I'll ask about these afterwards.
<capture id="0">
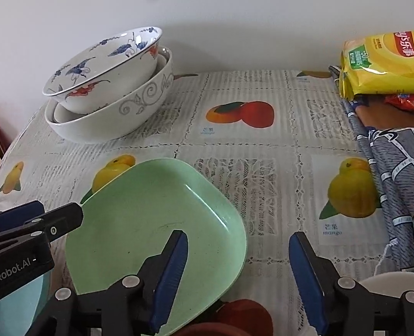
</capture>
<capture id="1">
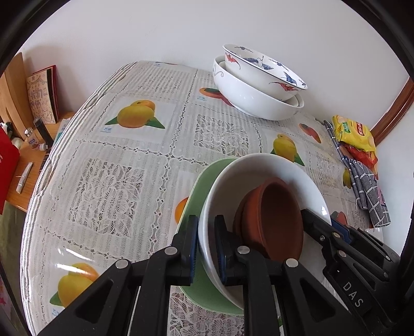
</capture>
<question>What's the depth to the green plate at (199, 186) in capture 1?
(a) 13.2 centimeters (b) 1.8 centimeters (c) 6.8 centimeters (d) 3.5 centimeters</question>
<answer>(a)</answer>
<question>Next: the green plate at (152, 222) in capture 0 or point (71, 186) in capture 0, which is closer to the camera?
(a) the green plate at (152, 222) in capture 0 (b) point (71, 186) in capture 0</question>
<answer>(a)</answer>
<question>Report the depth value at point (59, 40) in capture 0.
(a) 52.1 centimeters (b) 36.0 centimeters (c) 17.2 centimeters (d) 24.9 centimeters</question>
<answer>(b)</answer>
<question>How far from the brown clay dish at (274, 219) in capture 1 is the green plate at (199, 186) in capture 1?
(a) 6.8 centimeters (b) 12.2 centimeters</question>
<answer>(a)</answer>
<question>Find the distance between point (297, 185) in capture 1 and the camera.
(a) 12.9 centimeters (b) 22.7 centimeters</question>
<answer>(a)</answer>
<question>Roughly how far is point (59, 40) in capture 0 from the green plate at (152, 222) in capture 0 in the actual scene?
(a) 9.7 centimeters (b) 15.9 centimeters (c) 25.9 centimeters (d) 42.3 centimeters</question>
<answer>(d)</answer>
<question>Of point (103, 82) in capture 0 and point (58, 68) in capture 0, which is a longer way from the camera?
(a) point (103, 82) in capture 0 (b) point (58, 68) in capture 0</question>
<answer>(b)</answer>
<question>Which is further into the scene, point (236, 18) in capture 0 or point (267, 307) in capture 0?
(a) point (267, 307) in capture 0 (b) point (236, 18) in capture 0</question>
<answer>(b)</answer>
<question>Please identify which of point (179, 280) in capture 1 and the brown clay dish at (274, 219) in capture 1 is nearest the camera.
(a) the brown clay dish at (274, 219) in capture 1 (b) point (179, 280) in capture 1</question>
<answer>(b)</answer>
